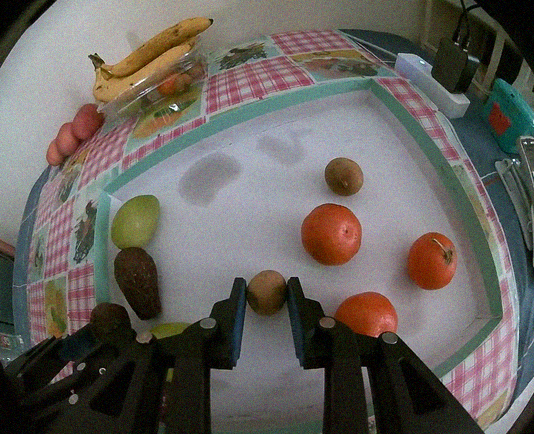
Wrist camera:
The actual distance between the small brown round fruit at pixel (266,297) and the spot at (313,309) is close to 3 centimeters.
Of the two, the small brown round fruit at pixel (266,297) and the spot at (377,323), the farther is the small brown round fruit at pixel (266,297).
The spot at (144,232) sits 14 centimeters from the camera.
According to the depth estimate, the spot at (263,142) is 17 centimeters from the camera.
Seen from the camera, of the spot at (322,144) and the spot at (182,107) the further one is the spot at (182,107).
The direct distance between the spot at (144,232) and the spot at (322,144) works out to 16 centimeters.
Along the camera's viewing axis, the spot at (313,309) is 9 centimeters out.
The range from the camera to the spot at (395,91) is 17 centimeters.
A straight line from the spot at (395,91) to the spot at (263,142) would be 17 centimeters long.
